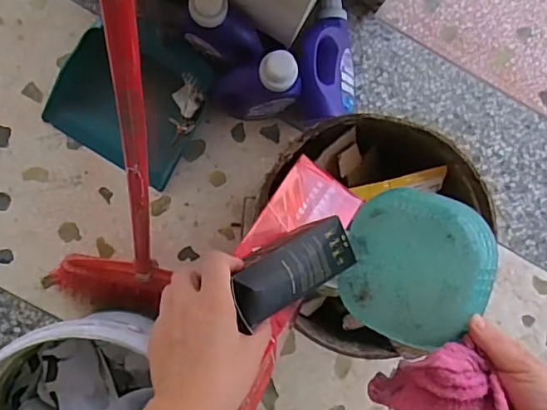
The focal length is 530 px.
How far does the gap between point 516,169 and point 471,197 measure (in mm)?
403

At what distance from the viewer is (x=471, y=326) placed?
1.493 ft

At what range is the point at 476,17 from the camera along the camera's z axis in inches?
40.33

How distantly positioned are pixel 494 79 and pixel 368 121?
1.616 ft

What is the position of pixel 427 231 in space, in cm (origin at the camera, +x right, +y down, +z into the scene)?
(13.5, 2.3, 47.0)

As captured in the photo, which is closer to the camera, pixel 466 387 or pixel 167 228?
pixel 466 387

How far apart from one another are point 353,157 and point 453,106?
412 mm

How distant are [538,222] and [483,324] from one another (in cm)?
66.6

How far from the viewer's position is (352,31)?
0.987 m

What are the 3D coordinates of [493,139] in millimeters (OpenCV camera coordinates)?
(419, -125, 1021)

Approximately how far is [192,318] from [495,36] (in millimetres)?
908

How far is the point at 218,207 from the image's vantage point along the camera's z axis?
37.19 inches

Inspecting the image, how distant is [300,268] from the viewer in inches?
17.66

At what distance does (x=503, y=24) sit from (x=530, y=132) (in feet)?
0.707

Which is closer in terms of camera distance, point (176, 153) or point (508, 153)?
point (176, 153)

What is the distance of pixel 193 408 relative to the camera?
34.1 cm

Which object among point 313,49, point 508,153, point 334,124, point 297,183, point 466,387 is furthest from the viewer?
point 508,153

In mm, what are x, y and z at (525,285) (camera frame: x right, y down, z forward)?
(477, 153, 1018)

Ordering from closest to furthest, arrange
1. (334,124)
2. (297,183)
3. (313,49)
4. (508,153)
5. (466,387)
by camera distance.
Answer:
(466,387), (297,183), (334,124), (313,49), (508,153)

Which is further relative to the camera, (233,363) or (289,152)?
(289,152)

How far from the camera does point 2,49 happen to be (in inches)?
36.02

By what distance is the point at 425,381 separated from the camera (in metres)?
0.433

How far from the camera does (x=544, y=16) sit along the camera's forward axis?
1040mm
